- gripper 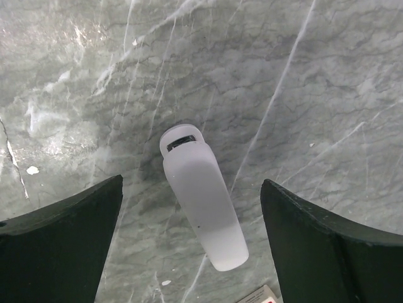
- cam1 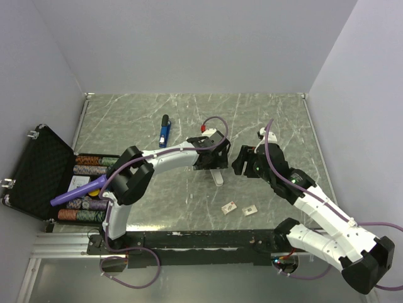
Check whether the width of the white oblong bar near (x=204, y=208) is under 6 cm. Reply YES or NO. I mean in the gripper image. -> YES
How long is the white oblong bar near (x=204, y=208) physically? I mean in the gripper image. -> The span of the white oblong bar near (x=204, y=208) along its longest direction is 10.8 cm.
